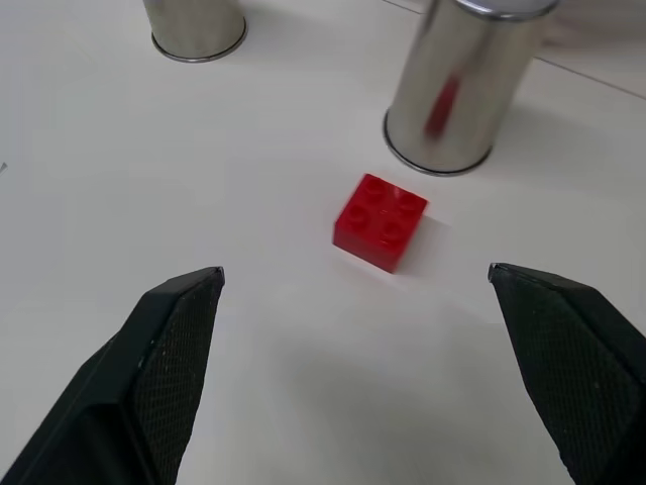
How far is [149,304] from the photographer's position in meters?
0.074

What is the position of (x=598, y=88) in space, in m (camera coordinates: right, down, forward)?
(0.177, -0.097, 0.248)

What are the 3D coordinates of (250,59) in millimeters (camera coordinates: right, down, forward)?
(-43, -117, 254)

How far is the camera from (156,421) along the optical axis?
6.3 cm

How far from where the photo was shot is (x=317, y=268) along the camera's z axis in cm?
18.8

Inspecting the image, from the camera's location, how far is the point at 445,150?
0.681 feet

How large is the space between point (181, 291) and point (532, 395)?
0.076 metres

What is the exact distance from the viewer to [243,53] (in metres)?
0.257

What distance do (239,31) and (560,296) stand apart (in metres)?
0.257

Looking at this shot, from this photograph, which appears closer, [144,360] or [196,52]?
[144,360]

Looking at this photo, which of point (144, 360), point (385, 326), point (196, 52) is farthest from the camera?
point (196, 52)

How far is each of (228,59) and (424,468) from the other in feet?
0.809

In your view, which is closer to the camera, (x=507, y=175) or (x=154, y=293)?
(x=154, y=293)

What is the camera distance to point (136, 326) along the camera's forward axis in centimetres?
6.8

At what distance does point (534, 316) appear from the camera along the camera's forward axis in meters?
0.083

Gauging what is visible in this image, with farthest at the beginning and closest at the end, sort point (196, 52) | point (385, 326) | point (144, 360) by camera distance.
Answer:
point (196, 52) → point (385, 326) → point (144, 360)

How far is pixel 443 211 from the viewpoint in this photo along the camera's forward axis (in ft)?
0.679

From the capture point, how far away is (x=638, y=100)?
24.5 centimetres

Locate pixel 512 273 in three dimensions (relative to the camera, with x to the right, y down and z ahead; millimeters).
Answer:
(46, 7, 94)

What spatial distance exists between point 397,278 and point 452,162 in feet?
0.243

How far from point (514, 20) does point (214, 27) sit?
175mm

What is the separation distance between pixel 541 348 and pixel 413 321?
3.75 inches

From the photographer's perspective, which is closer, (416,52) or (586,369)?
(586,369)
